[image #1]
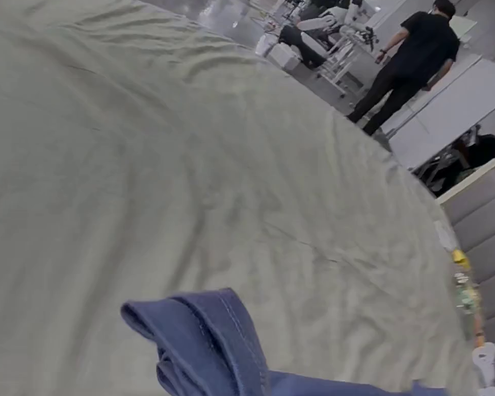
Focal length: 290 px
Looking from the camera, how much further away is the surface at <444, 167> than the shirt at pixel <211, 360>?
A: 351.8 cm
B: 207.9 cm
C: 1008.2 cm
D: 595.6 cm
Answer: A
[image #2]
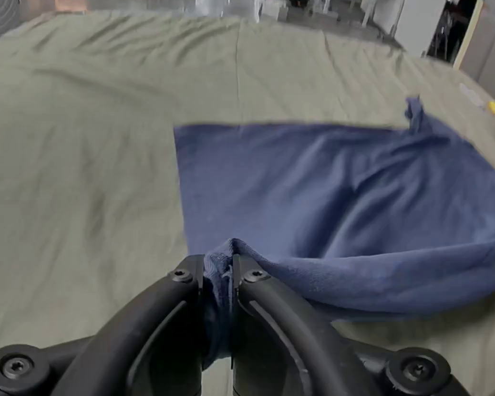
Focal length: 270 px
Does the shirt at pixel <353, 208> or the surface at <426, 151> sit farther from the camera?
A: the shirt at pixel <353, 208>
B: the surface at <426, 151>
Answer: B
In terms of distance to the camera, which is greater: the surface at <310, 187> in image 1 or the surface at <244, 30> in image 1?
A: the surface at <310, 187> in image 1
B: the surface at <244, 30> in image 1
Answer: B
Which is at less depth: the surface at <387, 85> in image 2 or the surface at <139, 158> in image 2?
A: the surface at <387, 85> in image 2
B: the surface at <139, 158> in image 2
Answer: B
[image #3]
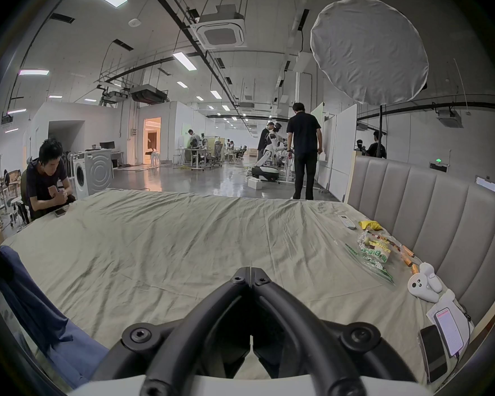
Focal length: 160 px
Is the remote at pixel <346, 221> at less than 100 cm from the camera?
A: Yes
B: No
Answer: A
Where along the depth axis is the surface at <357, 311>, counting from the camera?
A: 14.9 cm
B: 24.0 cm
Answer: B
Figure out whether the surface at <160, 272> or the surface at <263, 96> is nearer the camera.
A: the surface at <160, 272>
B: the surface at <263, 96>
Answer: A
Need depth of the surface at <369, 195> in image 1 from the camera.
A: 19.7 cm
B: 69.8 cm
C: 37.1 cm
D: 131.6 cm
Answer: B
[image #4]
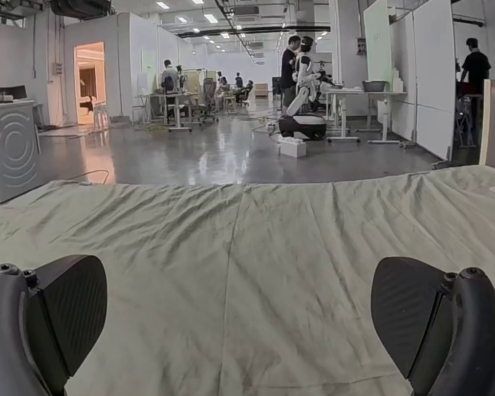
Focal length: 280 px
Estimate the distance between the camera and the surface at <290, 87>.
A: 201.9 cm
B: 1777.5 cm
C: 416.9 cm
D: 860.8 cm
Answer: C
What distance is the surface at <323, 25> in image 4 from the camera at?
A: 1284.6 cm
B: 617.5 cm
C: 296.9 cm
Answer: B
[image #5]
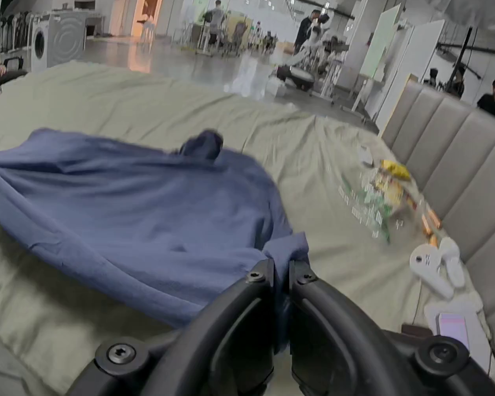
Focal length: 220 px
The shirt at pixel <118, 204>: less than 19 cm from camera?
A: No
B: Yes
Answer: A
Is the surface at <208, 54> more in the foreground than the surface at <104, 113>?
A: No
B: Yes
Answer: A
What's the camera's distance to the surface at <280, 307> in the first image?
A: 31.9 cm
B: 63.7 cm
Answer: A
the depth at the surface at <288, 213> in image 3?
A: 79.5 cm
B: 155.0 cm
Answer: A
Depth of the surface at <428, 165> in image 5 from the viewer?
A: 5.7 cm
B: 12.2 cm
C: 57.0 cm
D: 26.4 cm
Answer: C
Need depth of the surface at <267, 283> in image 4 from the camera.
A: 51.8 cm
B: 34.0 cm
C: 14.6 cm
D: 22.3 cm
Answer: A
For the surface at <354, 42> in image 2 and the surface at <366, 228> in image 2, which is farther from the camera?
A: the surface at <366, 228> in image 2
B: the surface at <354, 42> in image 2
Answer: B
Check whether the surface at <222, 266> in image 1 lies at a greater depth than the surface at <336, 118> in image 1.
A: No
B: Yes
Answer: A
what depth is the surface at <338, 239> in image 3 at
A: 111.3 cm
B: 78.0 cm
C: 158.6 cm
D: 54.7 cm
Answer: D
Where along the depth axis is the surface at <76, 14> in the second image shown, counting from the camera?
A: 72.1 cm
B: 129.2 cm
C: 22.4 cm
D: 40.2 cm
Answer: A
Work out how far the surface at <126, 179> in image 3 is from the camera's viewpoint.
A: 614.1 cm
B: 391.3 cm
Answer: B
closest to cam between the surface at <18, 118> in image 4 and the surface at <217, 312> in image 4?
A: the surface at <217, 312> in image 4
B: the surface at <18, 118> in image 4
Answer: A
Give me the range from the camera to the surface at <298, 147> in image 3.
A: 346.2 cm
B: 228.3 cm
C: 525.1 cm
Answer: B
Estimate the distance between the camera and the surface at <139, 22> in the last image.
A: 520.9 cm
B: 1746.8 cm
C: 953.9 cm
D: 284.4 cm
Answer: A
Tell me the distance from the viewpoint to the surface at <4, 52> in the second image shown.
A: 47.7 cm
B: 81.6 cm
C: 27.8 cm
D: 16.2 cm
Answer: A
